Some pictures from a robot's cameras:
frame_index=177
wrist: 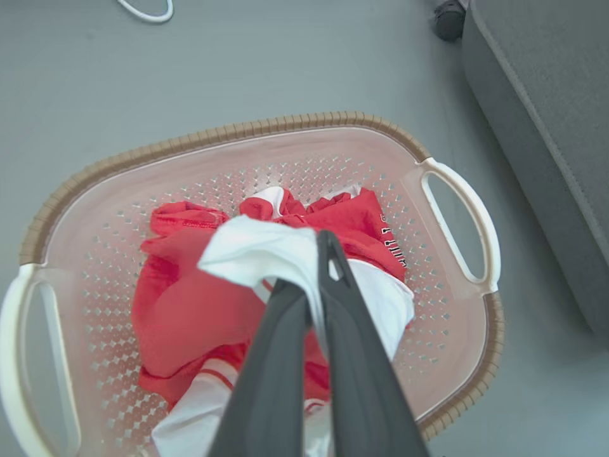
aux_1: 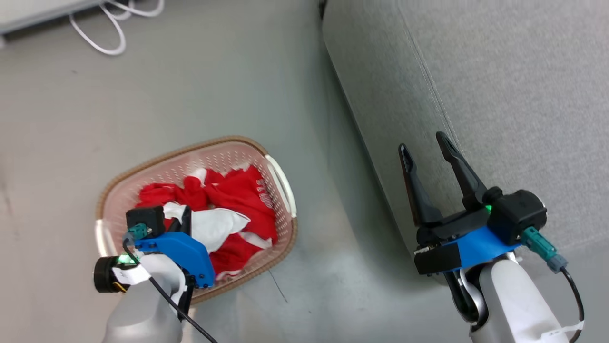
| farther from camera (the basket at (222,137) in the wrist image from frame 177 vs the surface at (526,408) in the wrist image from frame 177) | The surface at (526,408) in the wrist image from frame 177 |
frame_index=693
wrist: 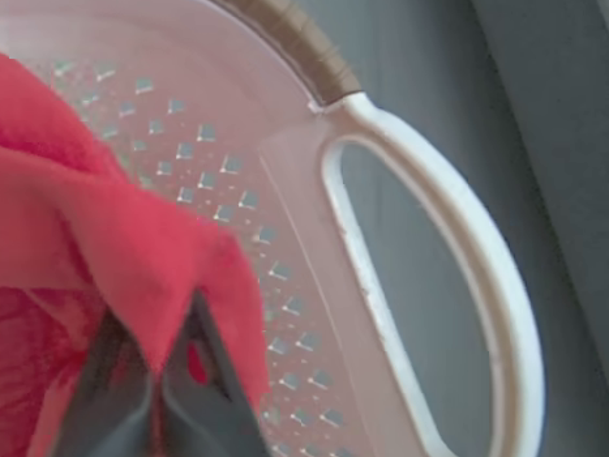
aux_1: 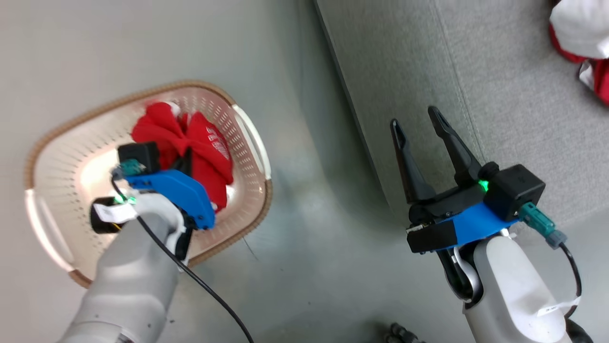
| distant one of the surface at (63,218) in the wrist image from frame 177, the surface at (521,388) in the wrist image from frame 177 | The surface at (521,388) in the wrist image from frame 177 |
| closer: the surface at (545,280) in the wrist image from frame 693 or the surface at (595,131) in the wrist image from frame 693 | The surface at (595,131) in the wrist image from frame 693 |
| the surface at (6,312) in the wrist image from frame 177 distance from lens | 162mm |
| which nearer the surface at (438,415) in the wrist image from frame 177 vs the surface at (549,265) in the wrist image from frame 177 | The surface at (438,415) in the wrist image from frame 177 |
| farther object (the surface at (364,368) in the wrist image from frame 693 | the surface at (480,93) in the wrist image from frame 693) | The surface at (480,93) in the wrist image from frame 693 |
